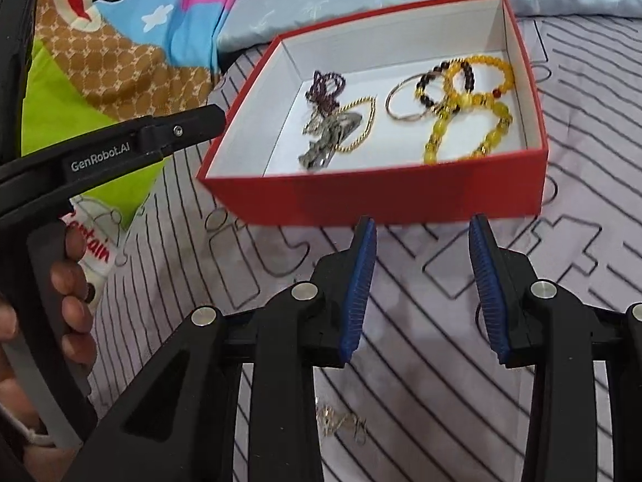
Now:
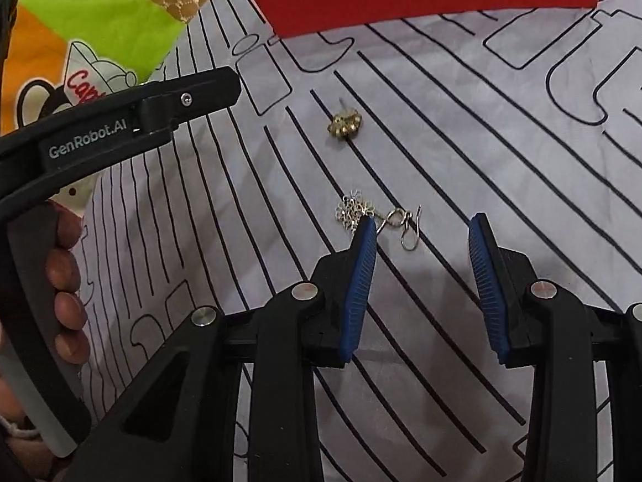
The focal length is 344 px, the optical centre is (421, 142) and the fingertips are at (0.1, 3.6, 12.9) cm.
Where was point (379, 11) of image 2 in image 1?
[330, 217]
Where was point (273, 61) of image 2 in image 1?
[242, 253]
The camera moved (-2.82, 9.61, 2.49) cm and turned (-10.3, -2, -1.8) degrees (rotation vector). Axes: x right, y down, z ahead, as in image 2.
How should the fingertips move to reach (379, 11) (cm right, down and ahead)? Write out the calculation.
Same point in image 1: (330, 217)
Lens distortion: too large to triangulate
Depth by eye ≈ 21.2 cm
Right of the camera ≈ -2.8 cm
Down from the camera ≈ -8.6 cm
Offset = (right, down, depth) − fingertips = (-2.8, -8.6, 21.2) − (0.1, 3.6, 12.9) = (-2.9, -12.2, 8.3) cm
Would the fingertips close on that exact spot? no
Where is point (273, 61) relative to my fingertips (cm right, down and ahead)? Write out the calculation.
Same point in image 1: (242, 253)
Lens distortion: too large to triangulate
Depth by eye ≈ 22.5 cm
Right of the camera ≈ -10.6 cm
Down from the camera ≈ -5.8 cm
Offset = (right, down, depth) − fingertips = (-10.6, -5.8, 22.5) − (0.1, 3.6, 12.9) = (-10.7, -9.4, 9.6) cm
Would the fingertips close on that exact spot? no
